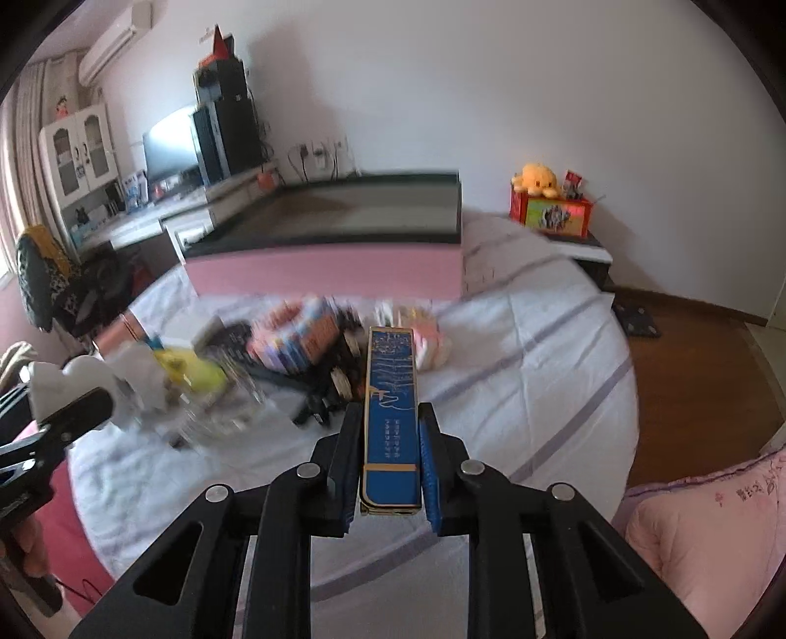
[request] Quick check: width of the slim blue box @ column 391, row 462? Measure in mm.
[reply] ~18 mm
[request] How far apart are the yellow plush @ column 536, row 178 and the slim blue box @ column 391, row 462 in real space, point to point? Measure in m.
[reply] ~1.181 m
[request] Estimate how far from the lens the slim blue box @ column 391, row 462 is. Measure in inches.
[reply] ~3.5 in
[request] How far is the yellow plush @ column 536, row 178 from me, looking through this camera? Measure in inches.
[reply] ~36.2 in
